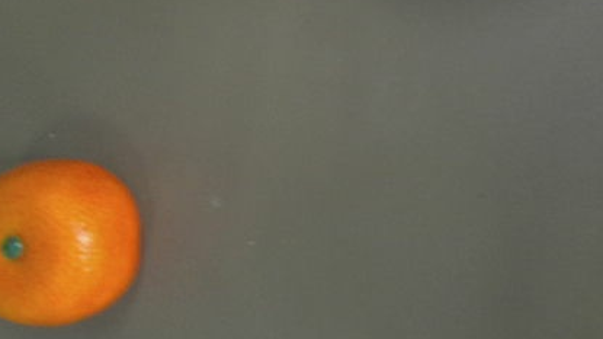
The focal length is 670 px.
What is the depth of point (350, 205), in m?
0.308
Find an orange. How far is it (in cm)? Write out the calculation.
Position in the image: (47, 240)
Opposite edges: (48, 160), (48, 325)
Apparent size = 325 - 160 = 165 px
True size ≈ 7.1 cm
Depth = focal length · true size / apparent size = 670 · 7.1 / 165 = 28.8 cm
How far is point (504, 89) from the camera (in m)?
0.297
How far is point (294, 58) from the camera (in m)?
0.314
